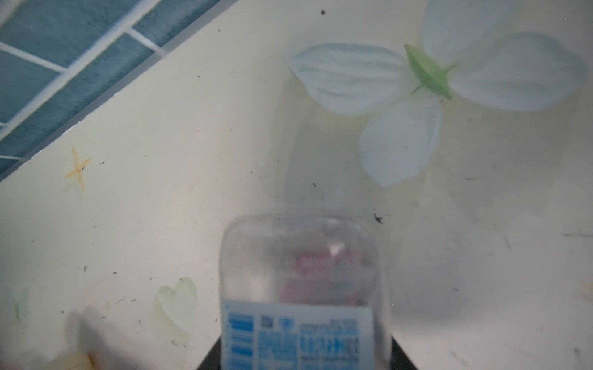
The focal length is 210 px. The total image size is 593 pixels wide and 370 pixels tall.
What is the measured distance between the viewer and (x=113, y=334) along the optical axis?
0.515 feet

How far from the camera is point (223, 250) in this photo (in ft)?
0.42

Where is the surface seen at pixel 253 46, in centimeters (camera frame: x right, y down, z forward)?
(-2.9, -8.4, 12.6)

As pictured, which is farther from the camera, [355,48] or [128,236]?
[128,236]

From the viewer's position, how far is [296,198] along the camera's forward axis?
11.7cm

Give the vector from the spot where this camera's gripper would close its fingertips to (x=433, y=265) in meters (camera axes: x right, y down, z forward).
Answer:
(0.062, -0.020, 0.002)

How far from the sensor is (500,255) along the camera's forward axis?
90 mm

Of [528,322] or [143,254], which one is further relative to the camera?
[143,254]

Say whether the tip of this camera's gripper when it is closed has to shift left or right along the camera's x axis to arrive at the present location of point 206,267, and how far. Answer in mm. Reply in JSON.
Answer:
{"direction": "left", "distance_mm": 60}

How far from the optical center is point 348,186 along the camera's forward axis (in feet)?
0.35

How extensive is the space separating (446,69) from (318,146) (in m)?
0.07

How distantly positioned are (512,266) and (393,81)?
0.09 meters

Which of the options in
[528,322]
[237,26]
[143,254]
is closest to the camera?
[528,322]

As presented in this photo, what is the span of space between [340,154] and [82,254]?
218 millimetres

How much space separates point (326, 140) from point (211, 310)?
0.12m

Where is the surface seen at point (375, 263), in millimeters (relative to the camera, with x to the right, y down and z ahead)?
(36, 32, 103)

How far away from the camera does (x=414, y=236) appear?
0.10 metres

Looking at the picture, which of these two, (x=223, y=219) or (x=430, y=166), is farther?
(x=223, y=219)

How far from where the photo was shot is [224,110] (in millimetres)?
131

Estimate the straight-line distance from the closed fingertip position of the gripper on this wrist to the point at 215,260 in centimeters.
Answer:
6.6

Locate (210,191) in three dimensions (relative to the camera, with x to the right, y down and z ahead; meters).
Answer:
(-0.058, -0.001, 0.134)

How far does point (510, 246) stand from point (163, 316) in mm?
200

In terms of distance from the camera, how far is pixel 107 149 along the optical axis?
0.16 m

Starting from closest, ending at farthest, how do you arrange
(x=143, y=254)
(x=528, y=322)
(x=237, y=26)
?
1. (x=528, y=322)
2. (x=237, y=26)
3. (x=143, y=254)

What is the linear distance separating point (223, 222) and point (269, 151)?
0.166ft

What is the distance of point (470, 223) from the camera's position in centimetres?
9.3

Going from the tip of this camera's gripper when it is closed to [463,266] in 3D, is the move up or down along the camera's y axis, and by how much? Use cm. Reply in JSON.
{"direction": "up", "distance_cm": 2.0}
